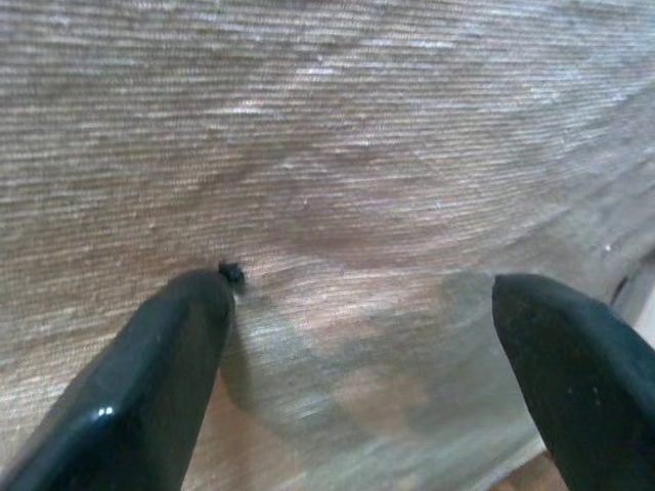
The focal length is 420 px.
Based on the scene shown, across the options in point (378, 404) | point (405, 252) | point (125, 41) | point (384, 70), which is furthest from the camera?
point (378, 404)

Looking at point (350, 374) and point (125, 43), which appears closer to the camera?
point (125, 43)

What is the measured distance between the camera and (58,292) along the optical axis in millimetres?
84

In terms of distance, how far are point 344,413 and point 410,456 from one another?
73 millimetres

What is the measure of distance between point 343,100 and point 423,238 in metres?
0.053

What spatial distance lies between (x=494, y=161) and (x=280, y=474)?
13.0 cm

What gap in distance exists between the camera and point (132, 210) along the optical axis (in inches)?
3.26

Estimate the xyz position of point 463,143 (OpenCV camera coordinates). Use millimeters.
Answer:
(36, -27, 113)

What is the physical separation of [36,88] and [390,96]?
0.067 meters

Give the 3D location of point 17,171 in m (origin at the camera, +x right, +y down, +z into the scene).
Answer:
(-0.052, -0.012, 0.069)

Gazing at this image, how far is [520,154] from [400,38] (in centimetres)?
6.0

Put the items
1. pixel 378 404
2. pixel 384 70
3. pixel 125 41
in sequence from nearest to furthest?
pixel 125 41, pixel 384 70, pixel 378 404

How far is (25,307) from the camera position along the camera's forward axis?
82mm

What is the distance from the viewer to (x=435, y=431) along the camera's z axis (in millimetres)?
210

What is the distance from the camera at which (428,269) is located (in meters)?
0.135

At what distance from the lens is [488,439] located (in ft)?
0.849

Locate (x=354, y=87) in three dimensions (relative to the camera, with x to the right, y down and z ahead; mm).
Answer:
(5, -34, 89)

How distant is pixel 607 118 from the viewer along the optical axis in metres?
0.142

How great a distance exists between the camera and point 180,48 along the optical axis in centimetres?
7.2

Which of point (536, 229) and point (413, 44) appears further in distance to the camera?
point (536, 229)

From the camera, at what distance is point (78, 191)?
0.248ft

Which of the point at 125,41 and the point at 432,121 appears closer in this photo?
the point at 125,41

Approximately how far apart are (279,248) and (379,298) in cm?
4.2
